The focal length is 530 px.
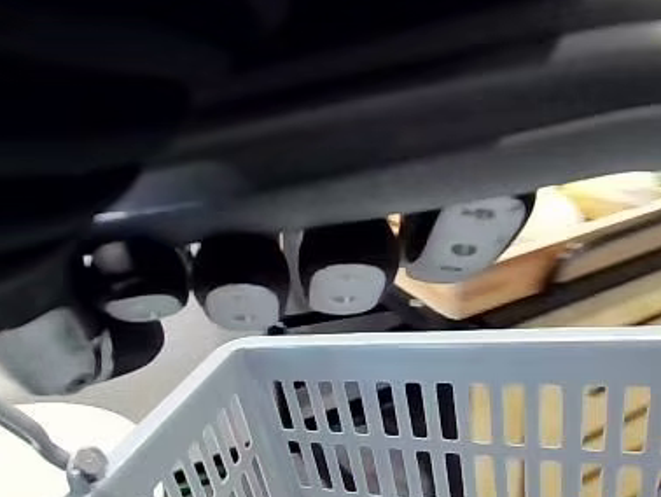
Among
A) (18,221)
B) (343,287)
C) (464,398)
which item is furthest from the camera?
(464,398)

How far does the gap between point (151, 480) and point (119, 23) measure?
0.223m

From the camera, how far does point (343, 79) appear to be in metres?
0.064

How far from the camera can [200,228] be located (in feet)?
0.266

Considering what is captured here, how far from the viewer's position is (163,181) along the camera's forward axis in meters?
0.072

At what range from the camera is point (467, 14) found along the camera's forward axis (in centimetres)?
6.1

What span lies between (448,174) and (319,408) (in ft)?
0.779

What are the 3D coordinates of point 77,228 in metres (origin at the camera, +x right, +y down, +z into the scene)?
(-0.032, -0.003, 0.064)

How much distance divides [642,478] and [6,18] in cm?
30.7

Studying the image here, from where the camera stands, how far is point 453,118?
0.066 metres

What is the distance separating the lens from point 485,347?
251 millimetres

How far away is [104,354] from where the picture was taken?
91 millimetres

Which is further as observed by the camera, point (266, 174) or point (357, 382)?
point (357, 382)

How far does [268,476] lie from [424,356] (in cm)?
12.5

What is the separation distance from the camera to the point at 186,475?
0.802ft

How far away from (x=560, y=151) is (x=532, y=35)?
1.4cm

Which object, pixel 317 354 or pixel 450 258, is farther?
pixel 317 354

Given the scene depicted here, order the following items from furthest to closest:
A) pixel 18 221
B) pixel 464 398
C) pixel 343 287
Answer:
pixel 464 398 → pixel 343 287 → pixel 18 221

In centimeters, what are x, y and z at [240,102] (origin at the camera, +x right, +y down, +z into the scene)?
(-1.1, -1.7, 6.4)

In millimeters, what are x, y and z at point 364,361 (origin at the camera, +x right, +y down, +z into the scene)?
(17, 57, 267)

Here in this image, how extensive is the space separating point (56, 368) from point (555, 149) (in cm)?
8.2

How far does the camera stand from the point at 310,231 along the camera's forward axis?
9.1cm
